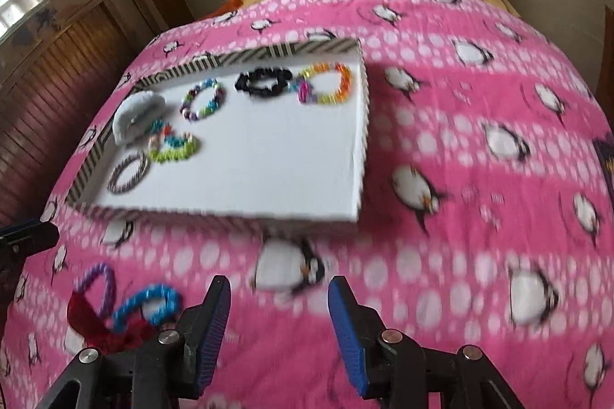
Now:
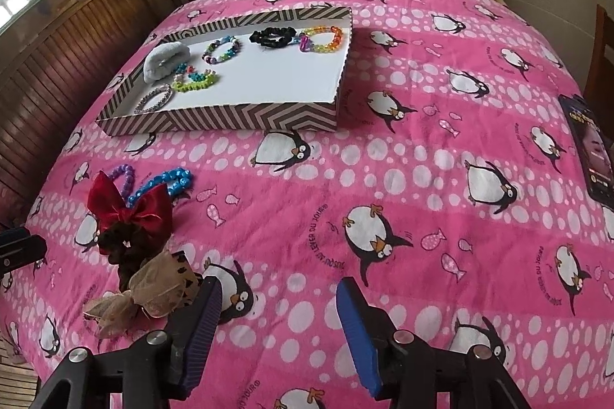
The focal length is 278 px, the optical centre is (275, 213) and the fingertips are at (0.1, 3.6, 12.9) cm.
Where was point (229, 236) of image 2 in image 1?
[234, 381]
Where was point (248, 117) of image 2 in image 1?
[241, 223]
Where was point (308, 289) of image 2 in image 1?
out of view
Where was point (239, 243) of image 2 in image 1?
[246, 390]
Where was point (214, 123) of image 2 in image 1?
[199, 223]
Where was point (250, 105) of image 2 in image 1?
[242, 217]
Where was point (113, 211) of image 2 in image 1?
[97, 335]
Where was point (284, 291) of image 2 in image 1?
out of view
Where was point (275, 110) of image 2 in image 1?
[276, 223]
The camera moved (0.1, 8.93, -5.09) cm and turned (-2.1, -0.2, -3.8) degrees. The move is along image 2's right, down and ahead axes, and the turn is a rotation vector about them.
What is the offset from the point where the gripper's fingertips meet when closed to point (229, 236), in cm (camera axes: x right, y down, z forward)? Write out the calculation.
In image 1: (234, 381)
Lens distortion: too large to triangulate
Depth by eye ≈ 21.9 cm
Right of the camera = (x − centre x) × depth ÷ focal length = (229 − 275) × 21.9 ÷ 278 = -3.6 cm
Down from the camera = (y − centre y) × depth ÷ focal length = (236 − 213) × 21.9 ÷ 278 = 1.8 cm
From the fingertips = (right, down, depth) − fingertips = (-3.6, 1.8, 21.9) − (0.1, 3.6, 12.9) = (-3.7, -1.8, 9.0) cm
Would closing now pinch that exact spot? no
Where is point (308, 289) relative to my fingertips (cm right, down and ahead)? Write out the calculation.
In image 1: out of view, so can't triangulate
Depth by eye ≈ 18.5 cm
Right of the camera ≈ 2.3 cm
Down from the camera ≈ 5.3 cm
From the fingertips = (right, down, depth) − fingertips = (2.3, 5.3, 18.5) − (0.1, 3.6, 12.9) = (2.2, 1.7, 5.6) cm
Would closing now pinch that exact spot? no
